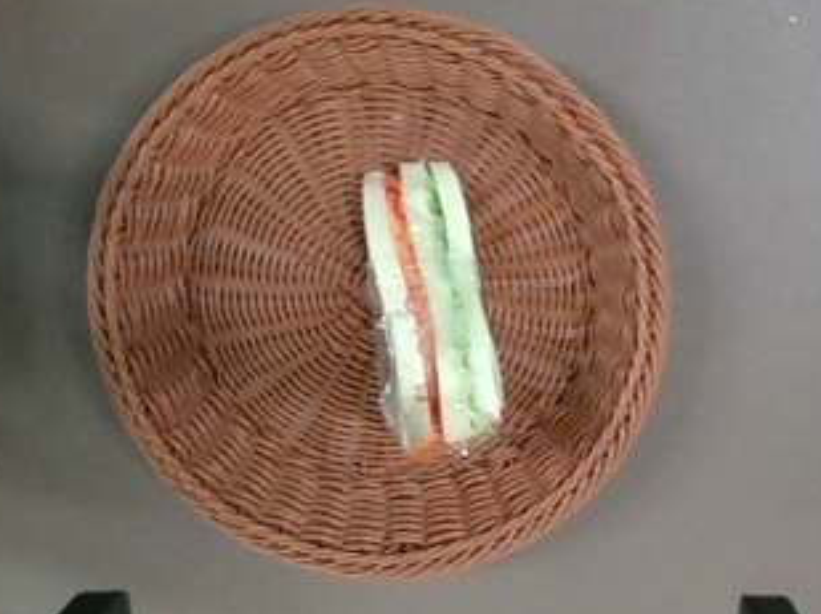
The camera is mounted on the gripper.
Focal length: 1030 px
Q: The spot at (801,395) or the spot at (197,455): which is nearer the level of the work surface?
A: the spot at (801,395)
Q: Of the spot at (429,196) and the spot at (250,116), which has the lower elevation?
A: the spot at (250,116)
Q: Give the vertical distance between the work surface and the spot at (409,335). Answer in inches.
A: approx. 3.9 inches
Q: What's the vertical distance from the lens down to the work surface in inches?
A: approx. 21.9 inches
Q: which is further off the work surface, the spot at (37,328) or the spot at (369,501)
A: the spot at (369,501)
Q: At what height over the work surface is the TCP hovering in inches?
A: approx. 16.0 inches
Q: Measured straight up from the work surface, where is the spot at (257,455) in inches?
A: approx. 1.0 inches
